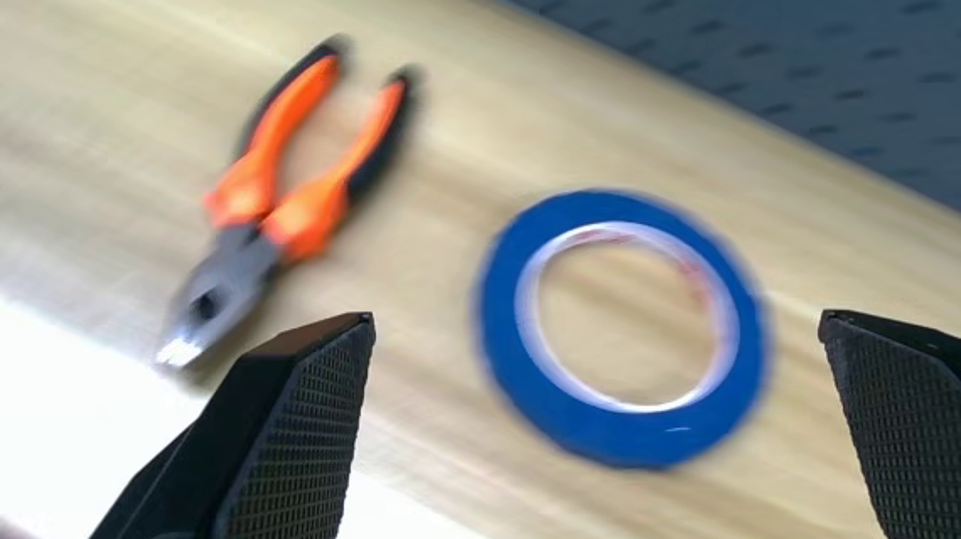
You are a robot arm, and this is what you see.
How wide does the hand have to open to take the blue tape? In centimeters, please. Digits only. Answer: 11.5
How long would a straight line from the scissors @ (267, 233) to the blue tape @ (597, 426) be? In centimeters, please. Digits only. Answer: 13.5
Looking at this photo, what's the depth of the handle @ (241, 199)? In centimeters, please. Digits only. Answer: 23.5
